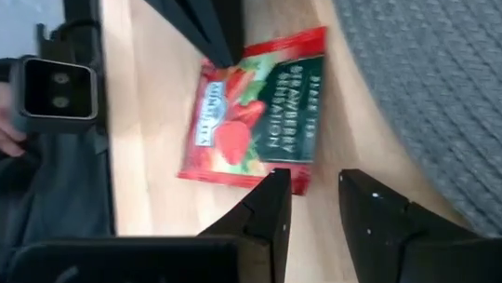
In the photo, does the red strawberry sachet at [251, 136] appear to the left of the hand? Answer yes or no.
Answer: yes
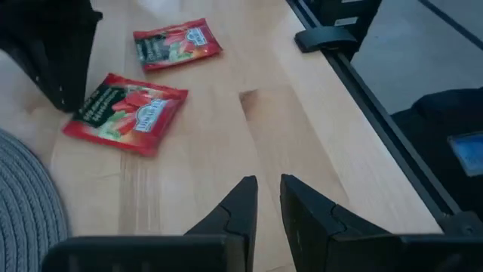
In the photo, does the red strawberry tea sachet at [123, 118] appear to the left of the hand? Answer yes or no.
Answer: yes
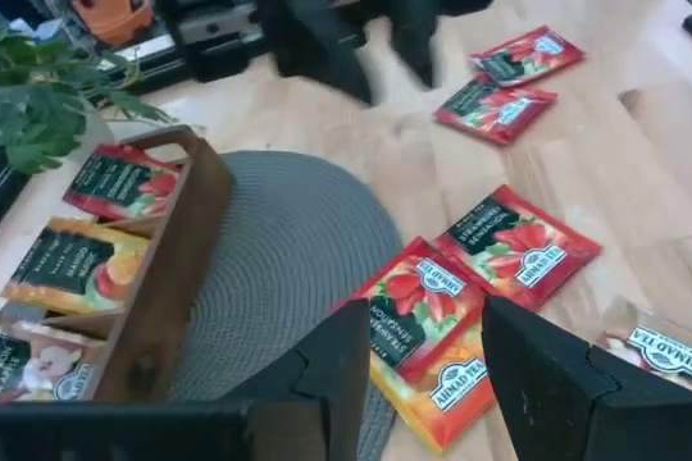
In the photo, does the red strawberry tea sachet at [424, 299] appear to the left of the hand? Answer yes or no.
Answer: no
